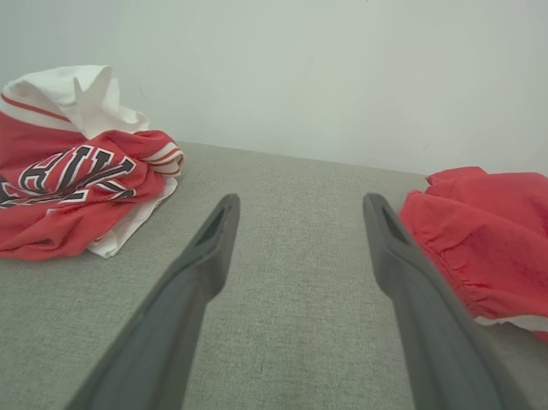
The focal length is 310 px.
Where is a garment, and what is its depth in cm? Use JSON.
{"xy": [75, 182], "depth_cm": 24.5}
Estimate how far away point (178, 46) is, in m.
0.58
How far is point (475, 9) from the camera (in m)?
0.53
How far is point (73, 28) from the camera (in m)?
0.57
